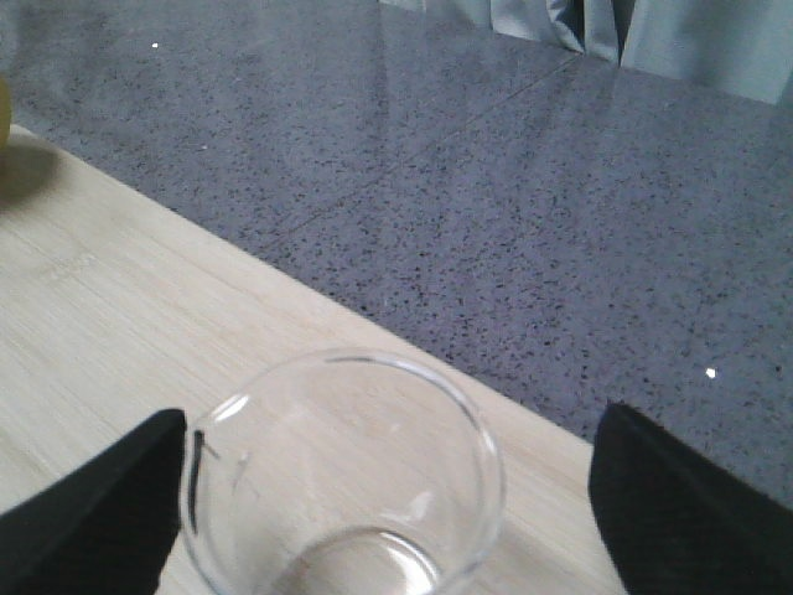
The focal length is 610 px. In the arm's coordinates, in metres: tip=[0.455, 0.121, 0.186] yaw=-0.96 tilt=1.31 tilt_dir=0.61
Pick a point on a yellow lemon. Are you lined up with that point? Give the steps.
Yellow lemon: pixel (4, 87)
Spot straight below the gripper: (405, 565)
Error right in the picture ≈ -0.163 m
Error up in the picture ≈ 0.182 m
Picture right, in the arm's axes = (cos(yaw), sin(yaw)) = (cos(-0.96), sin(-0.96)) = (0.574, -0.819)
Picture up, in the arm's axes = (-sin(yaw), cos(yaw)) = (0.819, 0.574)
Move = error right · picture right + error up · picture up = -0.163 · (0.574, -0.819) + 0.182 · (0.819, 0.574) = (0.055, 0.238) m
New position = tip + move = (0.455, 0.121) + (0.055, 0.238) = (0.510, 0.359) m
Length of the move = √(0.055² + 0.238²) = 0.244 m
Lined up (within 0.02 m)? 0.244 ≥ 0.02, so no
